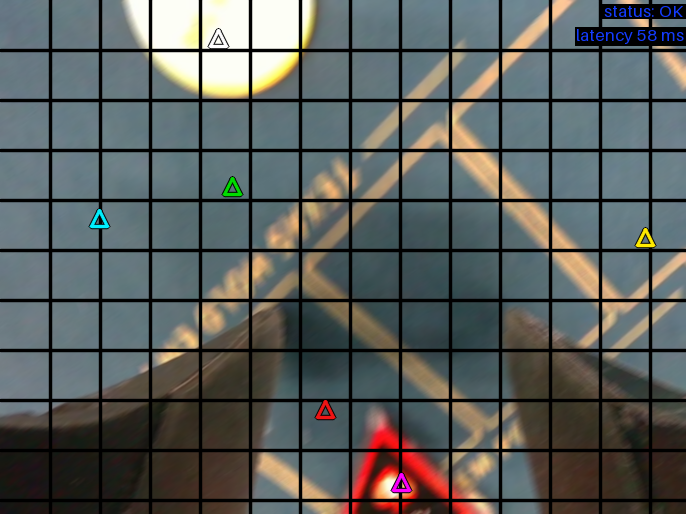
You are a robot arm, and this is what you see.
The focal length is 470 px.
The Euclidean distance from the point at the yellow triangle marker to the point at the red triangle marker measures five inches.
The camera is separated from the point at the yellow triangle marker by six inches.
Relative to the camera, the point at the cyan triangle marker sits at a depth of six inches.
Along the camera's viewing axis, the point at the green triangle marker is six inches out.
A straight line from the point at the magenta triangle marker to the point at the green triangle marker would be four inches long.
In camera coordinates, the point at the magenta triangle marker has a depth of six inches.
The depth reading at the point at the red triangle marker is six inches.
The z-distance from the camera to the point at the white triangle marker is five inches.
